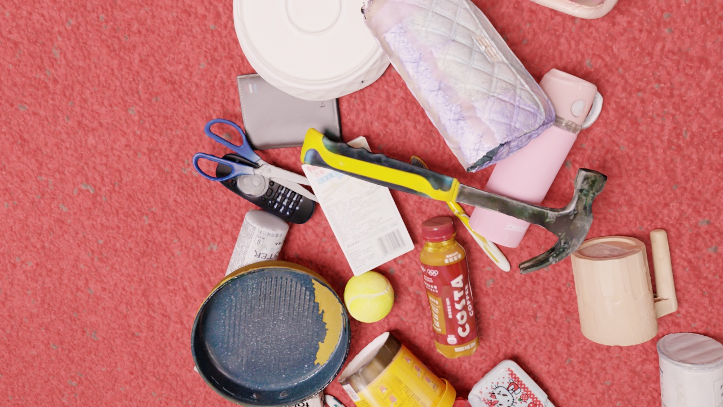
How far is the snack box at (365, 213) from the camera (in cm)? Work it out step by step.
Opposite edges: (307, 164), (361, 274)
Actual size parallel to the image plane ≈ 15.3 cm
Size in pixels = √((361 - 307)² + (274 - 164)²) = 123 px
Focal length ≈ 520 px
Distance from the camera = focal length × actual size / size in pixels = 520 × 15.3 / 123 = 64.7 cm
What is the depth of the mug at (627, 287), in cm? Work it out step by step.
Opposite edges: (616, 235), (631, 345)
Actual size parallel to the image plane ≈ 13.1 cm
Size in pixels = √((631 - 616)² + (345 - 235)²) = 111 px
Distance from the camera = focal length × actual size / size in pixels = 520 × 13.1 / 111 = 61.4 cm
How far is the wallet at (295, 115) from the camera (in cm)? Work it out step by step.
Opposite edges: (241, 111), (338, 111)
Actual size parallel to the image plane ≈ 12.1 cm
Size in pixels = 338 - 241 = 97 px
Distance from the camera = focal length × actual size / size in pixels = 520 × 12.1 / 97 = 64.9 cm
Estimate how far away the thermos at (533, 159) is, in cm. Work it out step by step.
Opposite edges: (580, 78), (492, 241)
Actual size parallel to the image plane ≈ 21.2 cm
Size in pixels = √((580 - 492)² + (241 - 78)²) = 185 px
Distance from the camera = focal length × actual size / size in pixels = 520 × 21.2 / 185 = 59.6 cm
